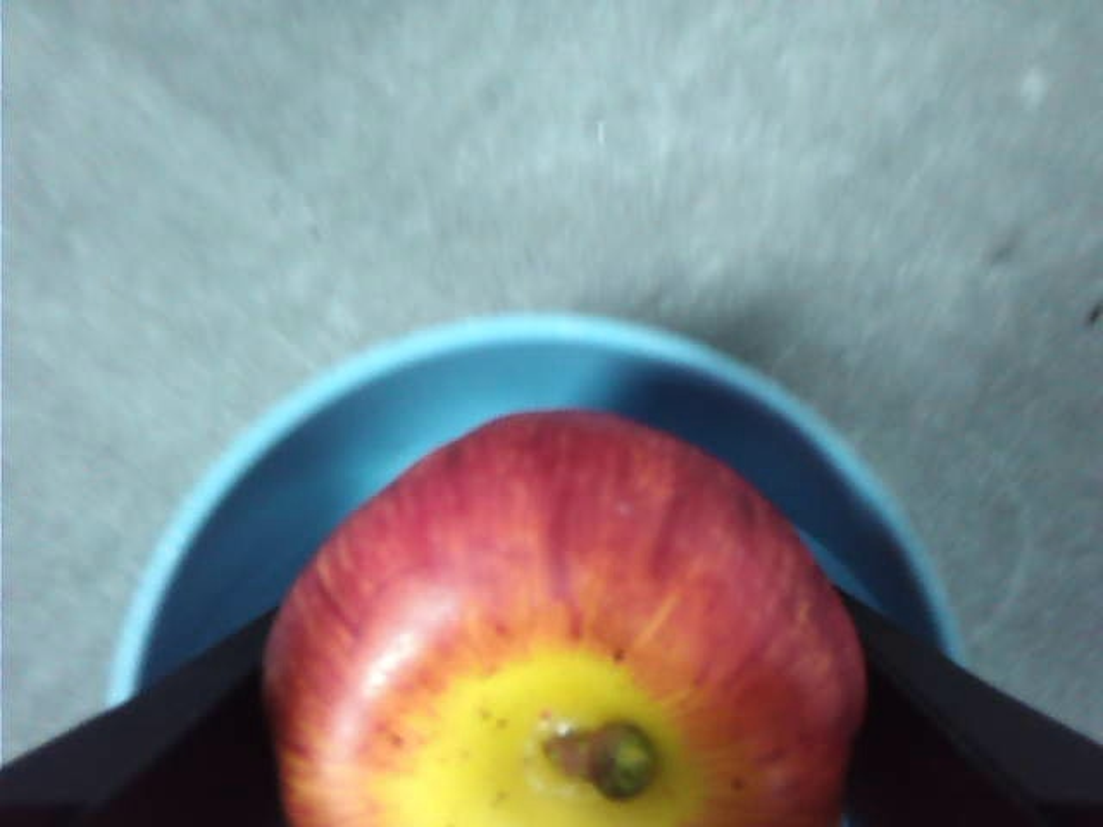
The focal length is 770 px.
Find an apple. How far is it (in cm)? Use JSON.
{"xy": [569, 629], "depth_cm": 7.1}
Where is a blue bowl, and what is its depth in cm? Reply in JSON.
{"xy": [347, 435], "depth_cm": 12.7}
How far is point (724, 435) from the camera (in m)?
0.125
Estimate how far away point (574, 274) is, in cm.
17.7
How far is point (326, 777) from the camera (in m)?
0.075
